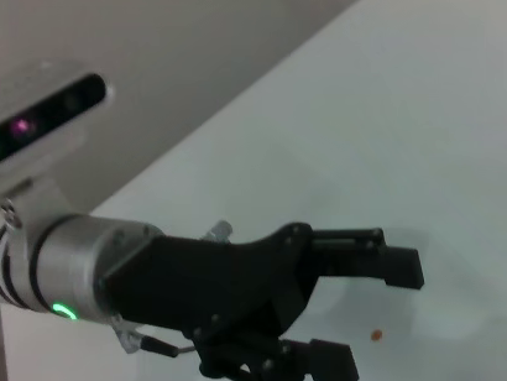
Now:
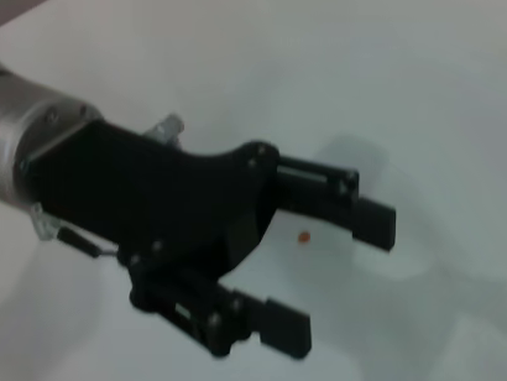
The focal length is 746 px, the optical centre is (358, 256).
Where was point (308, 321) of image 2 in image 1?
[349, 351]
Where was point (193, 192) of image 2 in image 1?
[241, 272]
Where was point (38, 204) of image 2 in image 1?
[118, 314]
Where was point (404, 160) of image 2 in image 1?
[442, 232]
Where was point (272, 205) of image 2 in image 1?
[314, 275]
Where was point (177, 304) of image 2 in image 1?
[241, 366]
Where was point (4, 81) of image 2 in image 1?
[77, 221]
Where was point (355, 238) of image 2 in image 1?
[388, 285]
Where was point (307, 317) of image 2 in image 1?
[347, 347]
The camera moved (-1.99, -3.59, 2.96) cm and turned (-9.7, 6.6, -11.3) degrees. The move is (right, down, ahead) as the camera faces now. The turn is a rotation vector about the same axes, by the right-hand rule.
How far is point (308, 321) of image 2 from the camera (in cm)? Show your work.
Match in image 1: (349, 351)
Lens distortion: small
With the camera's turn undone = (349, 351) rotated by (9.7, -6.6, 11.3) degrees = (257, 213)
Parallax in y = 213 - 321 = -108 px
Pixels from centre = 213 - 256 = -43 px
Depth = (focal length * move down - pixels from centre * move ahead) / parallax = (746 * (-3.59) - (-43) * 2.96) / (-108) = (-2678.14 - (-127.28)) / (-108) = -2550.86 / (-108) = 23.6 cm
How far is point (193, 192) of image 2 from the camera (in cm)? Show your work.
Match in image 1: (241, 272)
Lens distortion: small
With the camera's turn undone = (241, 272) rotated by (9.7, -6.6, 11.3) degrees = (161, 111)
Parallax in y = 111 - 192 = -81 px
Pixels from centre = 111 - 256 = -145 px
Depth = (focal length * move down - pixels from centre * move ahead) / parallax = (746 * (-3.59) - (-145) * 2.96) / (-81) = (-2678.14 - (-429.2)) / (-81) = -2248.94 / (-81) = 27.8 cm
